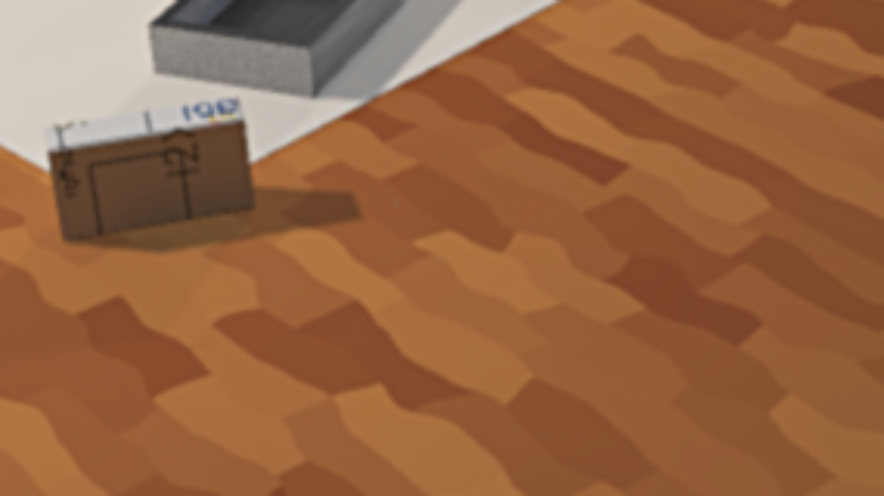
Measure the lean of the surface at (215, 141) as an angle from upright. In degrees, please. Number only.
2
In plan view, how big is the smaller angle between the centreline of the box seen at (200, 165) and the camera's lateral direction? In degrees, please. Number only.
14
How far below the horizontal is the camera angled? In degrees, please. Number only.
33
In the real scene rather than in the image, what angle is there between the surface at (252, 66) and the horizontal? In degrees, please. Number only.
90
